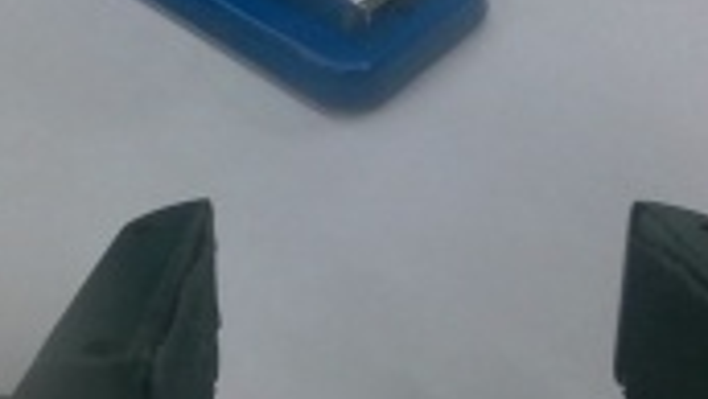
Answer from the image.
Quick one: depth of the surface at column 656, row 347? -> 8.9cm.
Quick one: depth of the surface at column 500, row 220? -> 16.6cm.
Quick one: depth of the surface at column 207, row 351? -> 9.0cm.
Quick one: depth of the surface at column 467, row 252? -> 16.1cm.
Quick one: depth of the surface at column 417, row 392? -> 14.5cm.
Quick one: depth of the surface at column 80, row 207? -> 16.5cm.
